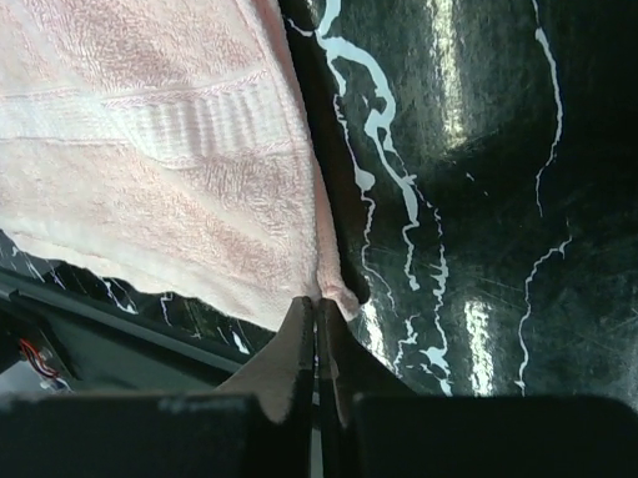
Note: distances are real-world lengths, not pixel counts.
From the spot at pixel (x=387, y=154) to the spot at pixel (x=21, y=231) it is 27.8 cm.
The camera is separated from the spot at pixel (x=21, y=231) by 31.7 cm.
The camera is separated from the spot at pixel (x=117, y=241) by 24.9 cm.
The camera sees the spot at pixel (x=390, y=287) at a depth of 16.7 cm.
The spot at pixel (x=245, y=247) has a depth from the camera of 18.8 cm.
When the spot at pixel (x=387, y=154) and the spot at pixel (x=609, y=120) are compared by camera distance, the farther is the spot at pixel (x=387, y=154).
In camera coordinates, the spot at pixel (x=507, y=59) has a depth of 10.8 cm.
